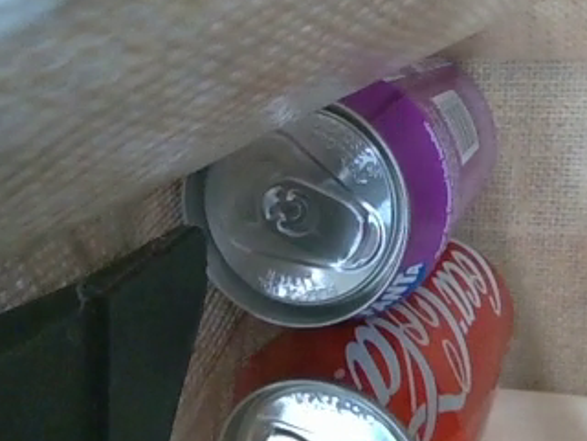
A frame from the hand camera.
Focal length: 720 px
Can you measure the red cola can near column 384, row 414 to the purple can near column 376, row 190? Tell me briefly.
About 5.2 cm apart.
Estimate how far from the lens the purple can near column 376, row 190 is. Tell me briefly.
About 15.8 cm.
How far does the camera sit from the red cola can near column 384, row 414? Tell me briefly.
Close to 16.8 cm.
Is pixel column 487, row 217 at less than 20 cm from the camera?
no
